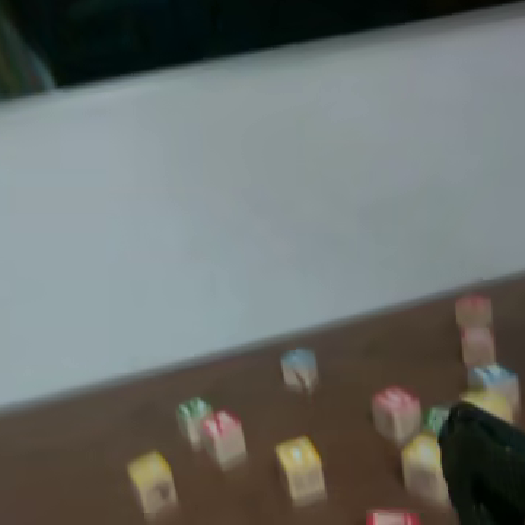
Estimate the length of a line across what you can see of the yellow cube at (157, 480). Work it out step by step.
Actual size ~ 3.1 cm
Opposite edges: (136, 489), (171, 475)
Size in the image = sqrt((171 - 136)**2 + (489 - 475)**2) = 38 px
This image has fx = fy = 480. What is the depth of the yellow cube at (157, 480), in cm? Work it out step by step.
Depth = focal length * actual size / size in the image = 480 * 3.1 / 38 = 39.2 cm
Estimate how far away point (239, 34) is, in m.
0.610
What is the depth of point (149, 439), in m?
0.499
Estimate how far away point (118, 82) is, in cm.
58.2
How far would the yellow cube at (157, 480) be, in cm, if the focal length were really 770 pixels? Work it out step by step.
Depth = focal length * actual size / size in the image = 770 * 3.1 / 38 = 62.8 cm
